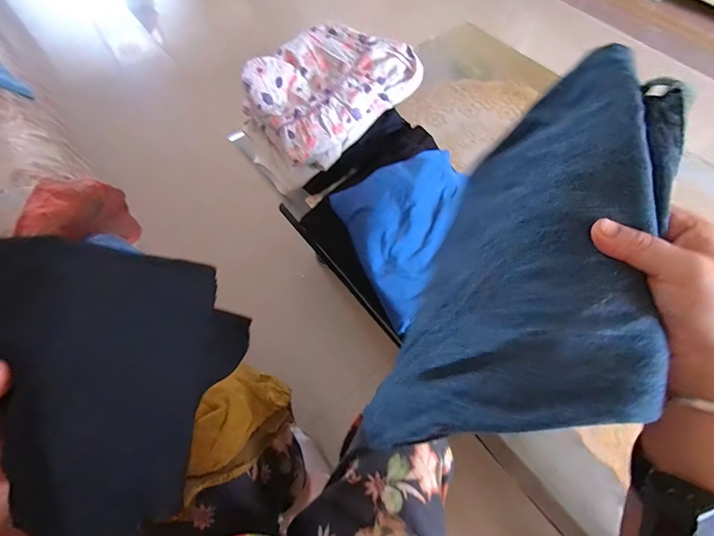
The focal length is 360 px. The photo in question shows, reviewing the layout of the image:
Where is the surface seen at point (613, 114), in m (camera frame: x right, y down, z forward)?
(0.189, -0.114, 0.264)

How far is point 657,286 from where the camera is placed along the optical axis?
22.9 centimetres

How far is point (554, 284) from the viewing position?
26.0cm

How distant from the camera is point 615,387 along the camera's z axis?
0.232 meters

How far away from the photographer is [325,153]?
0.657 meters

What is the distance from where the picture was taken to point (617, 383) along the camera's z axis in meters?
0.232

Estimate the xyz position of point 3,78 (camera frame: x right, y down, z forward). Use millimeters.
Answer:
(-1025, -549, 1039)

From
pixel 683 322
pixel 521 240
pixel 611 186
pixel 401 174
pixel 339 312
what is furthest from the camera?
pixel 339 312

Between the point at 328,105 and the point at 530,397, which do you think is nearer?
the point at 530,397

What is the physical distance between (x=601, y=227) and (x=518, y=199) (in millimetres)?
78

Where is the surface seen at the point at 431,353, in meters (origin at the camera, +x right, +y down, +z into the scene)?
(0.073, 0.083, 0.348)

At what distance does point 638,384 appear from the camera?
22.8 cm

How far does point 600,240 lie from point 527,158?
4.62 inches

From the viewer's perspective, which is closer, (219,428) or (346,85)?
(219,428)

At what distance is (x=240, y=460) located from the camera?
0.521 metres

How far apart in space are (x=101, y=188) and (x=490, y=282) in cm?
89.9

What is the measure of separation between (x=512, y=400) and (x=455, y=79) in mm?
899

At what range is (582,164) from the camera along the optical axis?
0.883ft

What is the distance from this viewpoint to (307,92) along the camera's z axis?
65.6cm

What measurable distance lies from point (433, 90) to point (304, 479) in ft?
3.021

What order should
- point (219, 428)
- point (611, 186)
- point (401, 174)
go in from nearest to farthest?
point (611, 186) < point (219, 428) < point (401, 174)

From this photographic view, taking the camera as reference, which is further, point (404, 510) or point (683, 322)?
point (404, 510)

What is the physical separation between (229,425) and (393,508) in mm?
254
